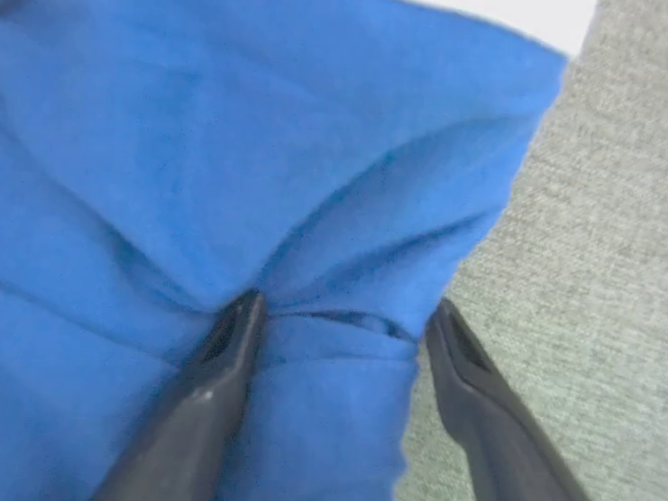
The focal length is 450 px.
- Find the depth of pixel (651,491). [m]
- Approx. 0.102 m.
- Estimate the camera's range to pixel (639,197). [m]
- Approx. 0.101 m.
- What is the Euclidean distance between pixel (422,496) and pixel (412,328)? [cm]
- Approx. 4.2 cm.
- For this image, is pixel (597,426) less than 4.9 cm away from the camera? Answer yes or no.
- No.
